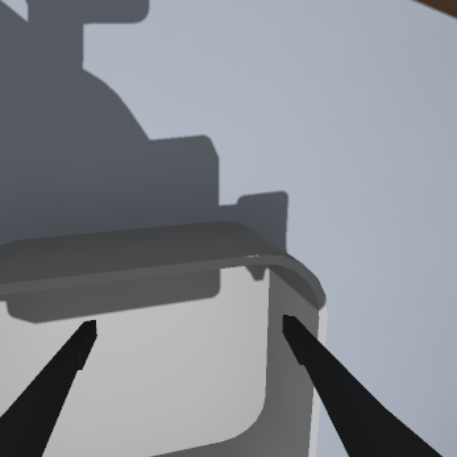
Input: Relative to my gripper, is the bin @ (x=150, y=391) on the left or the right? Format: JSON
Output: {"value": "left"}
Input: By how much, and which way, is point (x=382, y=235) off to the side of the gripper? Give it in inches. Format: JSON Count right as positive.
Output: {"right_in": 4.5}
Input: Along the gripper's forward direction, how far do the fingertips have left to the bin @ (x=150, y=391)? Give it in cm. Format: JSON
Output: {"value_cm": 3.3}
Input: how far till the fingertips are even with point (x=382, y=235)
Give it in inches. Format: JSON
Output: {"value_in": 2.4}
